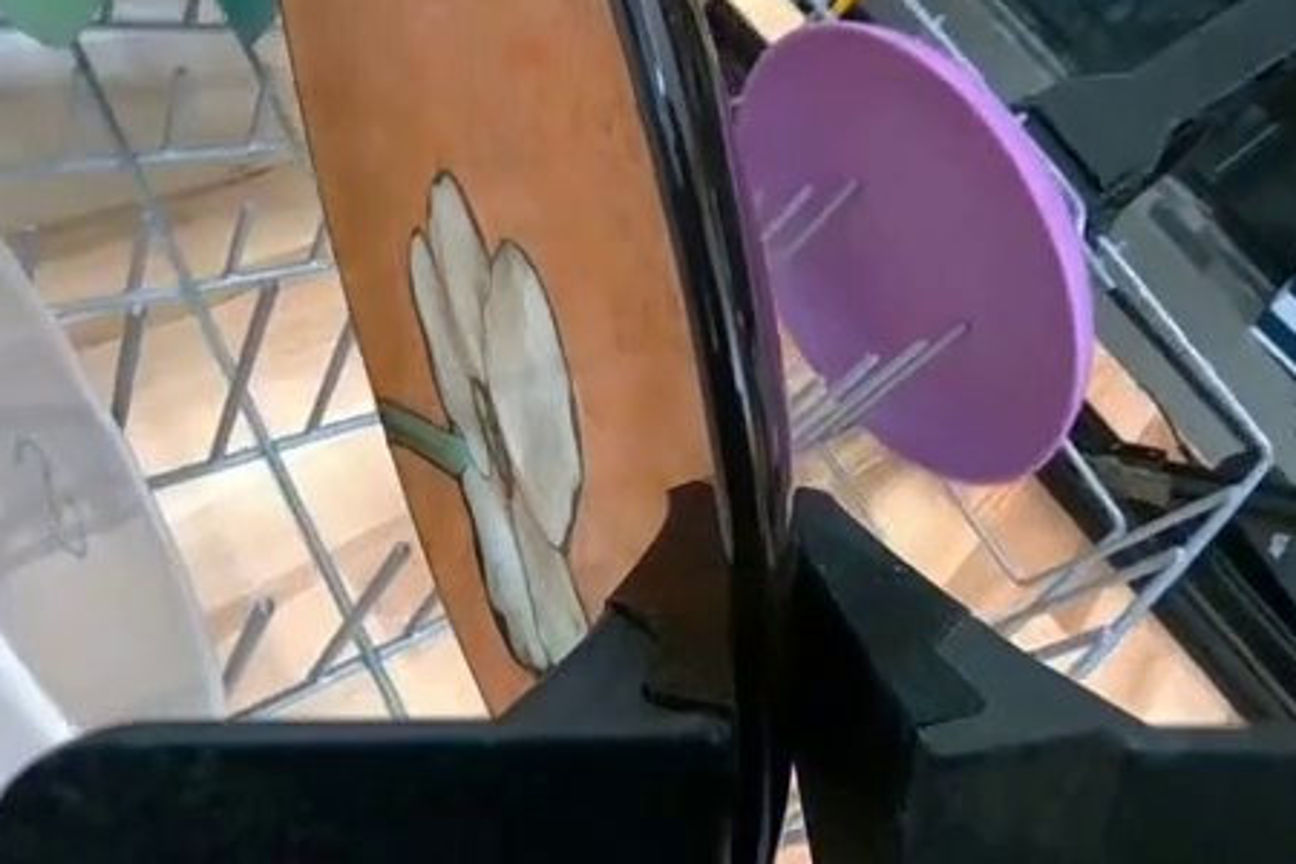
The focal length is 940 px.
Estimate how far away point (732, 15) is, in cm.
69.0
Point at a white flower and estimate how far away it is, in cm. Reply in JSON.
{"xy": [482, 300], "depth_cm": 14.5}
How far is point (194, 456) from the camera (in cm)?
34.6
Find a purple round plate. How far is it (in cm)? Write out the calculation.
Pixel: (937, 257)
Opposite edges: (862, 27), (984, 483)
Apparent span = √((984 - 862)² + (483 - 27)²) = 472 px
Actual span ≈ 17.8 cm
Depth = focal length · actual span / apparent span = 940 · 17.8 / 472 = 35.4 cm
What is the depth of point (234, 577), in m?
0.330
